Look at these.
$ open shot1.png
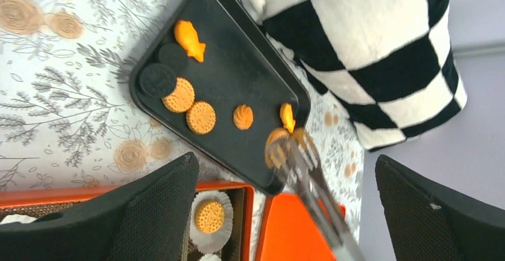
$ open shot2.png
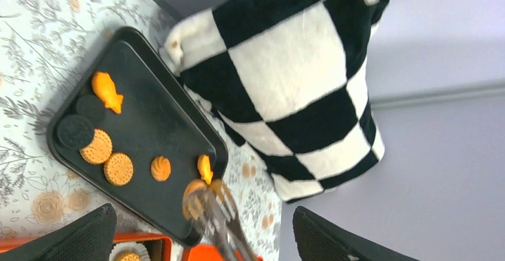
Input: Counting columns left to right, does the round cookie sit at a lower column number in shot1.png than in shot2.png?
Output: no
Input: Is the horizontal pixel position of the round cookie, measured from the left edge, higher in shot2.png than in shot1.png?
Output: no
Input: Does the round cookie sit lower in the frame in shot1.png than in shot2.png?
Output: no
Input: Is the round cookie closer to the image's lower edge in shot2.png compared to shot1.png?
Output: yes
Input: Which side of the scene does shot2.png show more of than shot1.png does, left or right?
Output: right
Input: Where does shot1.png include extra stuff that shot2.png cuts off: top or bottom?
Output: bottom
